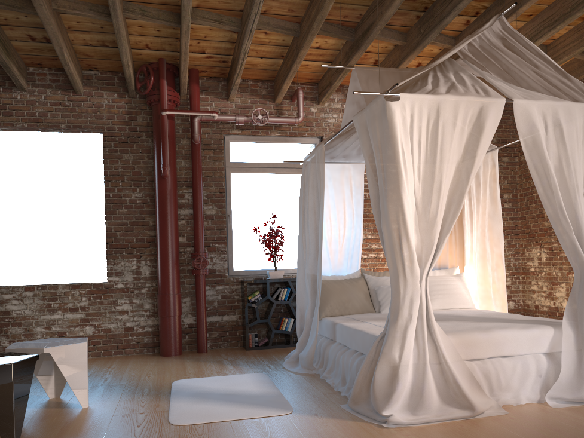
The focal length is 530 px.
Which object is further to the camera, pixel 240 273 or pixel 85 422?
pixel 240 273

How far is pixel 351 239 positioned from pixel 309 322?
1.05m

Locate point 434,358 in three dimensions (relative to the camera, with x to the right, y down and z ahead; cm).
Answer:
(94, 92, 337)

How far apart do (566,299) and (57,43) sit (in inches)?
255

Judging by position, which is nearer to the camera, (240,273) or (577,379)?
(577,379)

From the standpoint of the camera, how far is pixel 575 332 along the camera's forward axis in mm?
3656

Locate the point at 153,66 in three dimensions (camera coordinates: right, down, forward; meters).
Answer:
(-1.59, -1.73, 6.29)

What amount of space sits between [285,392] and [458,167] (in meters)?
2.14

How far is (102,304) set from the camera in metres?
6.25

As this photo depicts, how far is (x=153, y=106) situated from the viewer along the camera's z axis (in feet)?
20.9

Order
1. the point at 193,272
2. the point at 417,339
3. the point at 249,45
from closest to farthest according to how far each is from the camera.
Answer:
the point at 417,339 < the point at 249,45 < the point at 193,272

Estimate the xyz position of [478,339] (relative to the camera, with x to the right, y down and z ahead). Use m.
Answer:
(1.31, 0.84, 3.58)

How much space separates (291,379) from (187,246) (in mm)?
2562

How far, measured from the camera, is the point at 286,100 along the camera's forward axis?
696 cm

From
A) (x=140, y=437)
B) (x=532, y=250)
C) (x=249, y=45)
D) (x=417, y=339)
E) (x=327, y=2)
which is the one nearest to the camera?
(x=140, y=437)

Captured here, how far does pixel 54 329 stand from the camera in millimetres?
6109

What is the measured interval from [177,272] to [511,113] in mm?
5219

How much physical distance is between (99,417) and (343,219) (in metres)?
3.09

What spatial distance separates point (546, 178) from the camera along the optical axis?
365 centimetres

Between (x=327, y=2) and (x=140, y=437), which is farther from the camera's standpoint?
(x=327, y=2)

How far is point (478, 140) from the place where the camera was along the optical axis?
3.52 meters

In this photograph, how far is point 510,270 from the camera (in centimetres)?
746

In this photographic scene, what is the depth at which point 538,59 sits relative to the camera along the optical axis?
12.5ft
